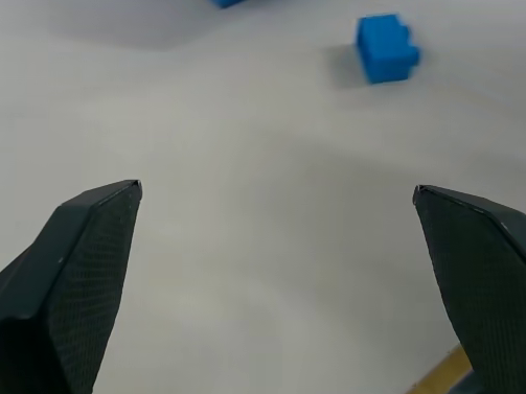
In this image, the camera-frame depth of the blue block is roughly 19 centimeters.
